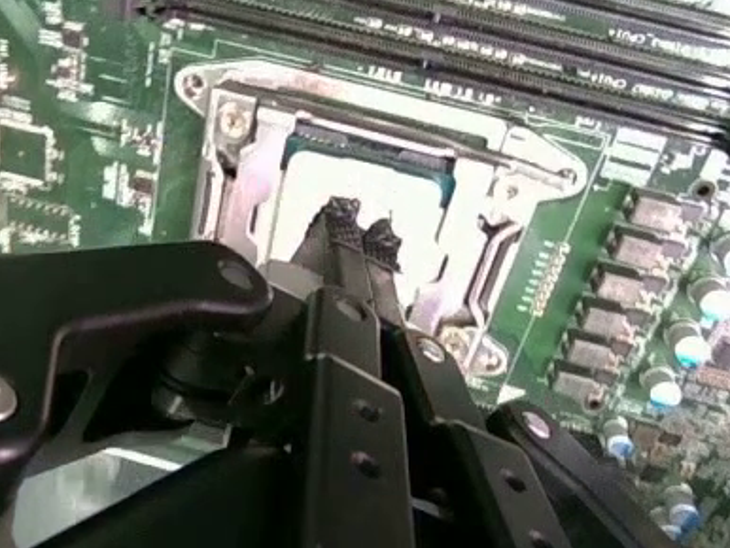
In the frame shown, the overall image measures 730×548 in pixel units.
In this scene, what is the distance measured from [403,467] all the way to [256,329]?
0.04 metres

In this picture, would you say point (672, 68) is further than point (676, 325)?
No

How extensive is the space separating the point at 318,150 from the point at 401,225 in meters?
0.03

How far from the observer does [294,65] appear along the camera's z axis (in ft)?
0.59

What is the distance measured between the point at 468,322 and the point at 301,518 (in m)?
0.14

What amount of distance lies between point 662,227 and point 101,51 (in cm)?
14.3

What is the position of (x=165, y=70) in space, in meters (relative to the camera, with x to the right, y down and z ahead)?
(-0.050, -0.051, 0.185)

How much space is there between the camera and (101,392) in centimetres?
9.4

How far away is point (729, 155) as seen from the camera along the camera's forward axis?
0.18 meters

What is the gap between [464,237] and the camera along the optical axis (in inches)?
7.57

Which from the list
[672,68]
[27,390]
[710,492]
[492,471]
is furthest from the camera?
[710,492]

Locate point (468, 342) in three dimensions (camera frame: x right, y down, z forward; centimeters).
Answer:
(2.8, 1.9, 21.0)

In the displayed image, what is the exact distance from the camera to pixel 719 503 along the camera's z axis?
0.759 feet

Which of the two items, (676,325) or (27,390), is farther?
(676,325)

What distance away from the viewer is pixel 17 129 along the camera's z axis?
0.639 feet

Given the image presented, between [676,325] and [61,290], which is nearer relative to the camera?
[61,290]

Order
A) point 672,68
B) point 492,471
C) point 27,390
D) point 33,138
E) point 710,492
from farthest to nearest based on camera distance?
1. point 710,492
2. point 33,138
3. point 672,68
4. point 492,471
5. point 27,390

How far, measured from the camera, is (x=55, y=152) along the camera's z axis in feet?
0.65

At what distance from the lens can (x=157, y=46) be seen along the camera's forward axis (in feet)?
0.60

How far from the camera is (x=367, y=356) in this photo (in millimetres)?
111

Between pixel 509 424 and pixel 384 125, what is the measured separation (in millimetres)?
90

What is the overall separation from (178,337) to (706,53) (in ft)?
0.43

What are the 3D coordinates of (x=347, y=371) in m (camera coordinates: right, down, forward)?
(-0.003, 0.013, 0.099)
